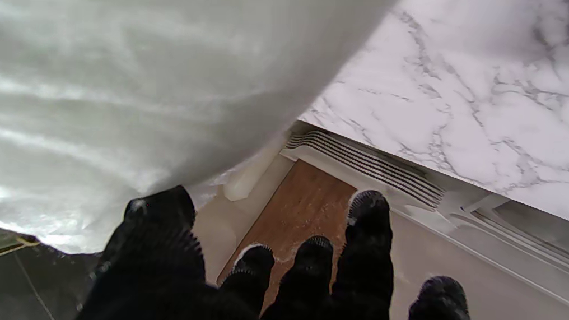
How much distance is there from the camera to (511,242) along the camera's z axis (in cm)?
38.6

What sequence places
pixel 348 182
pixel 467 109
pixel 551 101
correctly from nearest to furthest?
pixel 551 101 → pixel 467 109 → pixel 348 182

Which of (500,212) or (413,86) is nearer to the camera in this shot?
(413,86)

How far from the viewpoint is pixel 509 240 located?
386 mm

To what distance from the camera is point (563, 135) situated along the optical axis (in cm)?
22.6

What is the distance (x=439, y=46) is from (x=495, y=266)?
0.309 metres

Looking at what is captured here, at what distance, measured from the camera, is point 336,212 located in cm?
45.9

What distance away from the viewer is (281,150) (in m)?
0.537

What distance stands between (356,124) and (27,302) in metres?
0.672

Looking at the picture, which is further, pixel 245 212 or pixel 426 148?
pixel 245 212

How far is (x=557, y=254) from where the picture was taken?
14.47 inches

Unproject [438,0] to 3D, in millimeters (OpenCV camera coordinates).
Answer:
(91, -94, 185)

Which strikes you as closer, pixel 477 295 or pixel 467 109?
pixel 467 109

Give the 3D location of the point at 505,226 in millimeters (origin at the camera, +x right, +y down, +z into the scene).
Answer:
(280, 85, 392)

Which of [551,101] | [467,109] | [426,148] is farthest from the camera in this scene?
[426,148]

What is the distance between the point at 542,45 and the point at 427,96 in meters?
0.100

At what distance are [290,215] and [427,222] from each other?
0.193m

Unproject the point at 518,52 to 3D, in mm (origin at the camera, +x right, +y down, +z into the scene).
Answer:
(140, -64, 187)

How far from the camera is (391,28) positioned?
0.225 meters

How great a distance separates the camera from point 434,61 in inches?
9.09

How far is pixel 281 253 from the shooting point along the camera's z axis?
457 mm

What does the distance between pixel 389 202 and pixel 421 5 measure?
11.77 inches

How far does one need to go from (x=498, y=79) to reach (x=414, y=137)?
0.142 meters
